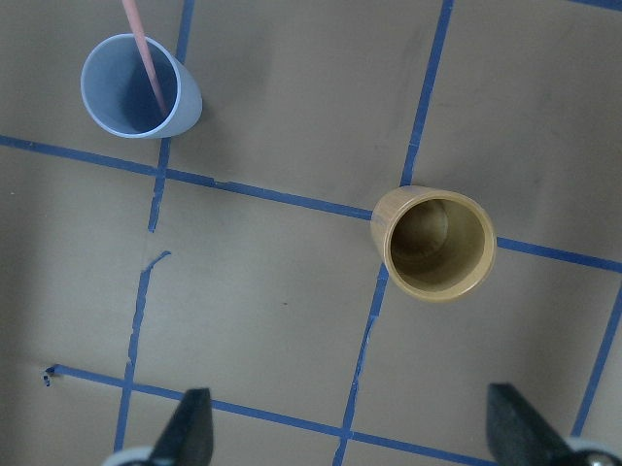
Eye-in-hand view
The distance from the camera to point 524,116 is 430 mm.
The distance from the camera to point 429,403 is 480 mm.
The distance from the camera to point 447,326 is 466 mm.
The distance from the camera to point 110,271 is 479 mm.
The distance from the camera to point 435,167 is 442 mm.
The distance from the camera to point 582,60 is 419 mm.
